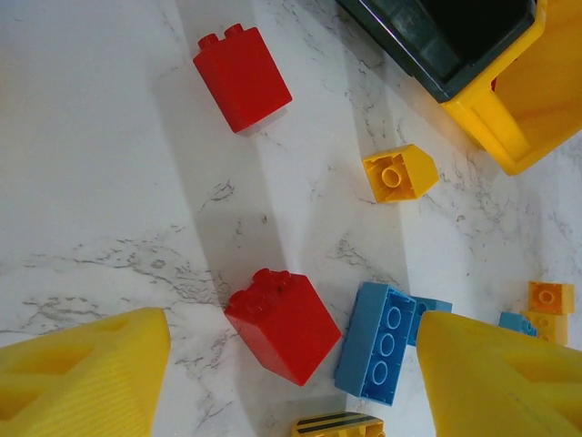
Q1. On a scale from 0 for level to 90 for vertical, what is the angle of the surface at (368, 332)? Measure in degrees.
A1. roughly 90°

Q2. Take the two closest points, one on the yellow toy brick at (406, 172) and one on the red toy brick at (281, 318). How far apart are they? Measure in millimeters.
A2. roughly 94mm

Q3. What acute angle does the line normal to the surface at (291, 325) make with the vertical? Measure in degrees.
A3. roughly 1°

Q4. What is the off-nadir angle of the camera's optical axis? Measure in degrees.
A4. roughly 37°

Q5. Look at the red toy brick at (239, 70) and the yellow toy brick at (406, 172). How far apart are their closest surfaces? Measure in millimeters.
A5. roughly 71mm

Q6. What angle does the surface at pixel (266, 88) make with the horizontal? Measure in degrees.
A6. roughly 1°

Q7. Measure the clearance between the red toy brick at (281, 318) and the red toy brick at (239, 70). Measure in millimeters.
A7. roughly 67mm

